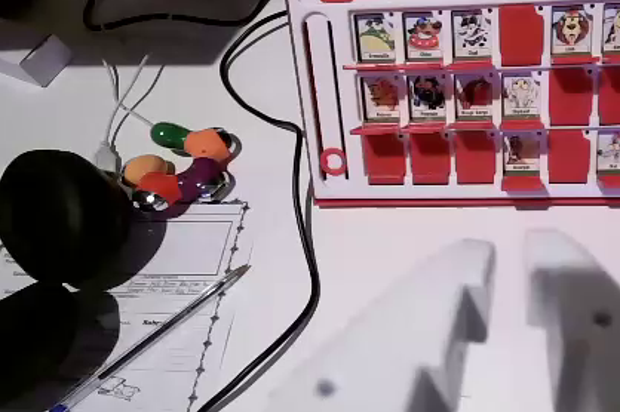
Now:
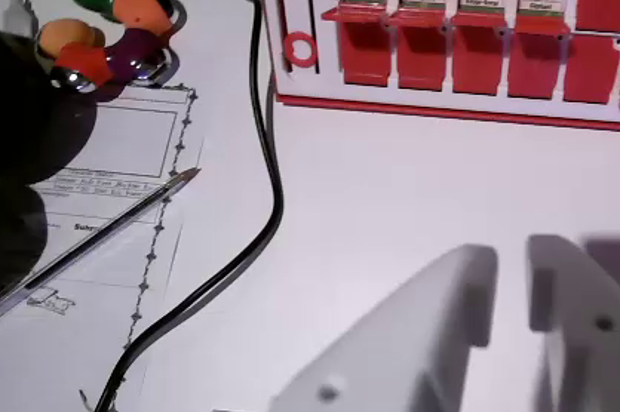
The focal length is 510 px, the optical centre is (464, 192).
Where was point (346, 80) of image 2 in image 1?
[370, 182]
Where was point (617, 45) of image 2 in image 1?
[586, 135]
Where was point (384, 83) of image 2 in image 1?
[401, 182]
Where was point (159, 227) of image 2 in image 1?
[215, 317]
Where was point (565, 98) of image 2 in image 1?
[551, 181]
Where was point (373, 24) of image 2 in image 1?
[389, 135]
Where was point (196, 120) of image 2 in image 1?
[248, 226]
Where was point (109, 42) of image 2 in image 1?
[179, 170]
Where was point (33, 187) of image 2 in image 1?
[109, 292]
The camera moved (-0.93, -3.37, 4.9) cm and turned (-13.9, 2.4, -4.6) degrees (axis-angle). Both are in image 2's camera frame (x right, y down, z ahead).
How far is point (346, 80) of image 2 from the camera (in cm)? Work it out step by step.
Match in image 1: (370, 182)
Lens distortion: small
With the camera's turn undone = (370, 182) rotated by (13.9, -2.4, 4.6) degrees = (350, 46)
Disparity in y = 46 - 80 = -34 px
Pixels from centre = 46 - 192 = -146 px
Depth = (focal length * move down - pixels from centre * move ahead) / disparity = (510 * (-3.37) - (-146) * 4.9) / (-34) = (-1718.7 - (-715.4)) / (-34) = -1003.3 / (-34) = 29.5 cm
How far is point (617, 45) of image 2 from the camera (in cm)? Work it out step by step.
Match in image 1: (586, 135)
Lens distortion: small
With the camera's turn undone = (586, 135) rotated by (13.9, -2.4, 4.6) degrees = (579, 15)
Disparity in x = 579 - 617 = -38 px
Pixels from centre = 579 - 464 = 115 px
Depth = (focal length * move right - pixels from centre * move ahead) / disparity = (510 * (-0.93) - 115 * 4.9) / (-38) = (-474.3 - 563.5) / (-38) = -1037.8 / (-38) = 27.3 cm
